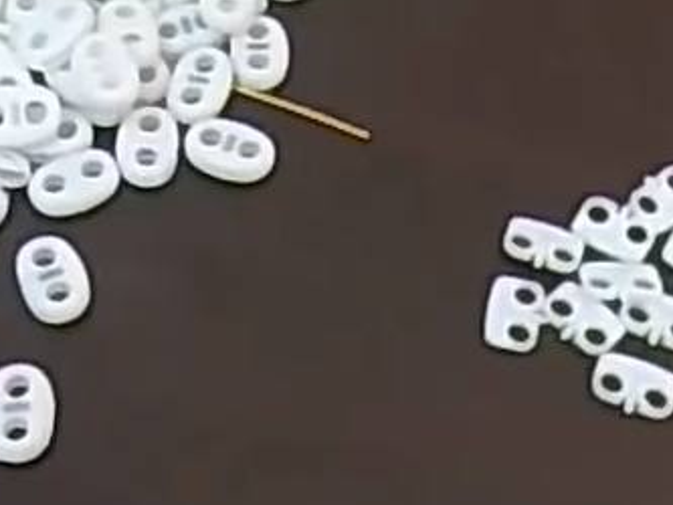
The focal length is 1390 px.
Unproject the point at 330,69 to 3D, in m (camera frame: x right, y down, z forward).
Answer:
(-0.002, -0.048, 0.362)

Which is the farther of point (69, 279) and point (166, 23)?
point (166, 23)

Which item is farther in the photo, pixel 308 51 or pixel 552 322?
pixel 308 51

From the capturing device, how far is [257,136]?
34.5cm

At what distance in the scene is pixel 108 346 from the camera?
31.7 centimetres

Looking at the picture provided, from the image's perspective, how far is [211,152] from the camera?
0.343 metres

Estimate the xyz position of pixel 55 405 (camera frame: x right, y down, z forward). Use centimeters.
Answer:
(-6.3, 3.4, 30.7)

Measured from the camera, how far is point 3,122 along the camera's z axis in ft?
1.096

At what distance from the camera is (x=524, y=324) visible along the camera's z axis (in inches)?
12.93

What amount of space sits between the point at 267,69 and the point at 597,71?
0.085 metres

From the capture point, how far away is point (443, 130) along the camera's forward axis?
354 millimetres

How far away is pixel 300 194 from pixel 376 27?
0.183ft

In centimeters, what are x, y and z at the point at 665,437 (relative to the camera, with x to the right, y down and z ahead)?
(7.3, 4.1, 31.9)

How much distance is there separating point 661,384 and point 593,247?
37 millimetres

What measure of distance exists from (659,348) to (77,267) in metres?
0.136

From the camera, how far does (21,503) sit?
0.297 meters

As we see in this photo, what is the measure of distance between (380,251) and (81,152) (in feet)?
0.254

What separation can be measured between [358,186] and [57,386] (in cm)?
9.1

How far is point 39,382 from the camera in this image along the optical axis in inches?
12.14

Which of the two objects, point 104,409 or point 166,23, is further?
point 166,23

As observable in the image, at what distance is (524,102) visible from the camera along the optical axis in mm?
359
